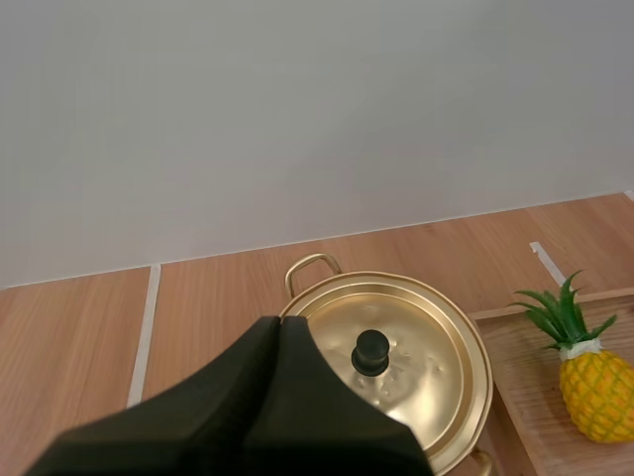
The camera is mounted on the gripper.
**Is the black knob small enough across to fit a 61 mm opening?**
yes

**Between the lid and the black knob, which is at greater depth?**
lid

